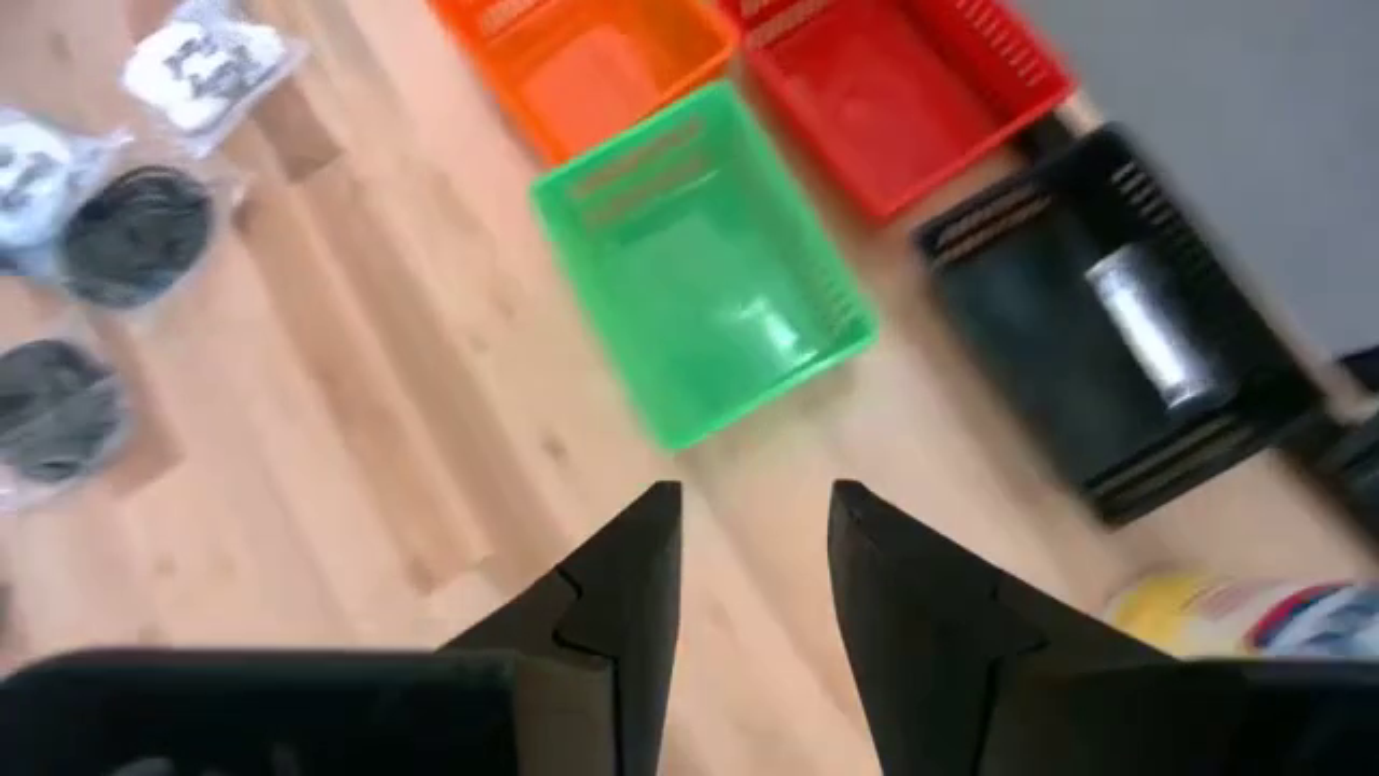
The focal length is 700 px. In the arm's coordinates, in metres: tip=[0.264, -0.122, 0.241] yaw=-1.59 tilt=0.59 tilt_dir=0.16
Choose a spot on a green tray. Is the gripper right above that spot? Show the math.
Green tray: at (701, 272)
Where the gripper would land: (768, 536)
Offset right in the picture ≈ -0.034 m
Offset up in the picture ≈ 0.141 m
Picture right, in the arm's axes = (cos(yaw), sin(yaw)) = (cos(-1.59), sin(-1.59)) = (-0.019, -1.000)
Picture up, in the arm's axes = (-sin(yaw), cos(yaw)) = (1.000, -0.019)
Move = offset right × picture right + offset up × picture up = -0.034 × (-0.019, -1.000) + 0.141 × (1.000, -0.019) = (0.142, 0.031) m
New position = tip + move = (0.264, -0.122) + (0.142, 0.031) = (0.406, -0.091) m
Length of the move = √(0.142² + 0.031²) = 0.145 m
Lined up (within 0.02 m)? 0.145 ≥ 0.02, so no
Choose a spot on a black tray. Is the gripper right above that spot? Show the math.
Black tray: at (1099, 369)
Where the gripper would land: (768, 536)
Offset right in the picture ≈ 0.168 m
Offset up in the picture ≈ 0.082 m
Picture right, in the arm's axes = (cos(yaw), sin(yaw)) = (cos(-1.59), sin(-1.59)) = (-0.019, -1.000)
Picture up, in the arm's axes = (-sin(yaw), cos(yaw)) = (1.000, -0.019)
Move = offset right × picture right + offset up × picture up = 0.168 × (-0.019, -1.000) + 0.082 × (1.000, -0.019) = (0.079, -0.170) m
New position = tip + move = (0.264, -0.122) + (0.079, -0.170) = (0.343, -0.292) m
Length of the move = √(0.079² + (-0.170)²) = 0.187 m
Lined up (within 0.02 m)? 0.187 ≥ 0.02, so no
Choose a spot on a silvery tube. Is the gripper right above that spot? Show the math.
Silvery tube: at (1140, 324)
Where the gripper would land: (768, 536)
Offset right in the picture ≈ 0.186 m
Offset up in the picture ≈ 0.103 m
Picture right, in the arm's axes = (cos(yaw), sin(yaw)) = (cos(-1.59), sin(-1.59)) = (-0.019, -1.000)
Picture up, in the arm's axes = (-sin(yaw), cos(yaw)) = (1.000, -0.019)
Move = offset right × picture right + offset up × picture up = 0.186 × (-0.019, -1.000) + 0.103 × (1.000, -0.019) = (0.099, -0.188) m
New position = tip + move = (0.264, -0.122) + (0.099, -0.188) = (0.363, -0.310) m
Length of the move = √(0.099² + (-0.188)²) = 0.212 m
Lined up (within 0.02 m)? 0.212 ≥ 0.02, so no
